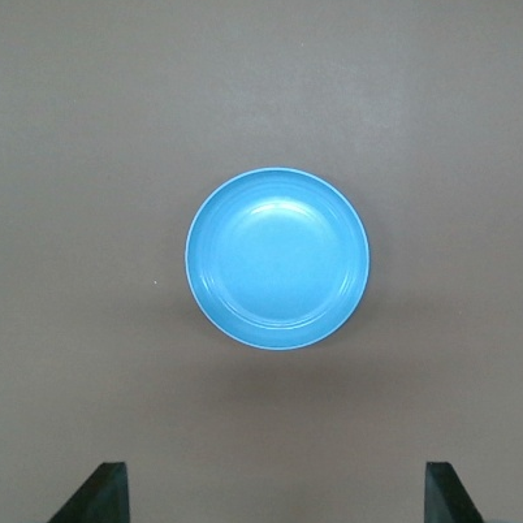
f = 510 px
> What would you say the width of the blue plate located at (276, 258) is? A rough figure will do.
I'd put it at 20 centimetres.
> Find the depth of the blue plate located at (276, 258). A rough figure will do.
Depth: 56 centimetres.
